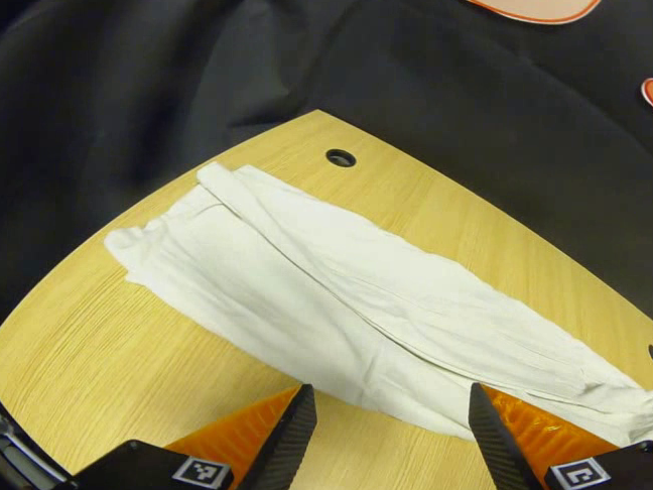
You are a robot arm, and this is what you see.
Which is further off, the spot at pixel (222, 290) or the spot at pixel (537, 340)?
The spot at pixel (537, 340)
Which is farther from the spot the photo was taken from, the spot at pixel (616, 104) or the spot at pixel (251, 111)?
The spot at pixel (251, 111)
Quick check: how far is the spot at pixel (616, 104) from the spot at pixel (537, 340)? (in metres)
0.44 meters
